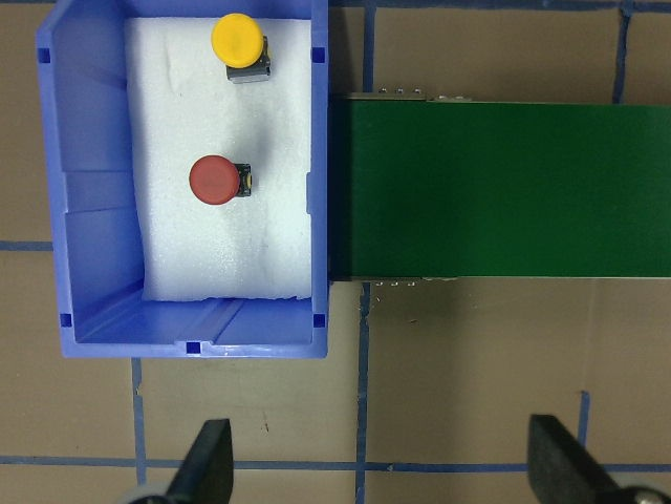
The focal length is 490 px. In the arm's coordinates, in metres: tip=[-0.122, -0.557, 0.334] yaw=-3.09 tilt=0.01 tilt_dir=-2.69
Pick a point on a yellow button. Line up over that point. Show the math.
Yellow button: at (236, 34)
Spot straight below the gripper: (352, 285)
Error right in the image ≈ -0.084 m
Error up in the image ≈ 0.199 m
Image right, in the arm's axes = (cos(yaw), sin(yaw)) = (cos(-3.09), sin(-3.09)) = (-0.999, -0.052)
Image up, in the arm's axes = (-sin(yaw), cos(yaw)) = (0.052, -0.999)
Move = error right × image right + error up × image up = -0.084 × (-0.999, -0.052) + 0.199 × (0.052, -0.999) = (0.094, -0.194) m
Target = tip + move = (-0.122, -0.557) + (0.094, -0.194) = (-0.028, -0.751) m
Distance to move = √(0.094² + (-0.194)²) = 0.216 m
Lined up before the move (within 0.02 m)? 0.216 ≥ 0.02, so no
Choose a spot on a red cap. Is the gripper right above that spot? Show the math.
Red cap: at (213, 177)
Spot straight below the gripper: (352, 285)
Error right in the image ≈ -0.106 m
Error up in the image ≈ 0.094 m
Image right, in the arm's axes = (cos(yaw), sin(yaw)) = (cos(-3.09), sin(-3.09)) = (-0.999, -0.052)
Image up, in the arm's axes = (-sin(yaw), cos(yaw)) = (0.052, -0.999)
Move = error right × image right + error up × image up = -0.106 × (-0.999, -0.052) + 0.094 × (0.052, -0.999) = (0.111, -0.088) m
Target = tip + move = (-0.122, -0.557) + (0.111, -0.088) = (-0.011, -0.645) m
Distance to move = √(0.111² + (-0.088)²) = 0.142 m
Lined up (within 0.02 m)? 0.142 ≥ 0.02, so no
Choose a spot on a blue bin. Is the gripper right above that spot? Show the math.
Blue bin: at (106, 317)
Spot straight below the gripper: (352, 285)
Error right in the image ≈ -0.208 m
Error up in the image ≈ -0.020 m
Image right, in the arm's axes = (cos(yaw), sin(yaw)) = (cos(-3.09), sin(-3.09)) = (-0.999, -0.052)
Image up, in the arm's axes = (-sin(yaw), cos(yaw)) = (0.052, -0.999)
Move = error right × image right + error up × image up = -0.208 × (-0.999, -0.052) + (-0.020) × (0.052, -0.999) = (0.207, 0.031) m
Target = tip + move = (-0.122, -0.557) + (0.207, 0.031) = (0.085, -0.526) m
Distance to move = √(0.207² + 0.031²) = 0.209 m
Lined up (within 0.02 m)? 0.209 ≥ 0.02, so no
